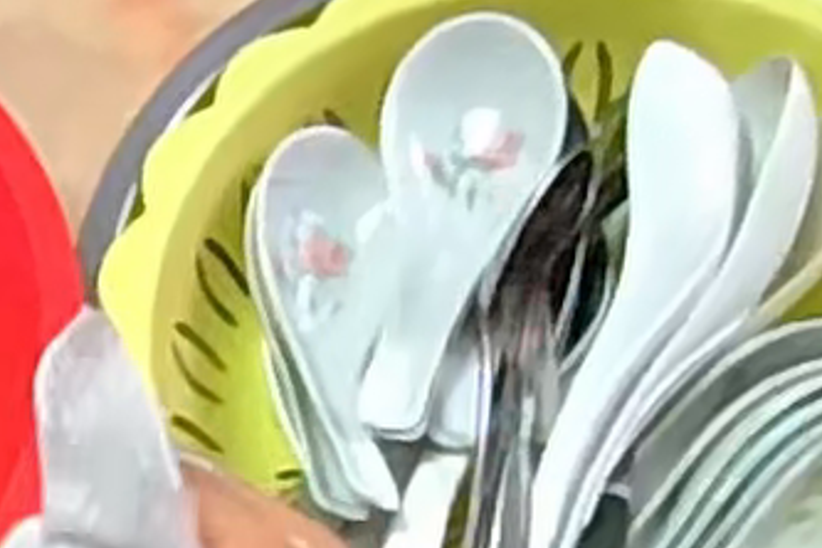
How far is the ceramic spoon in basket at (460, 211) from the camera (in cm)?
43.5
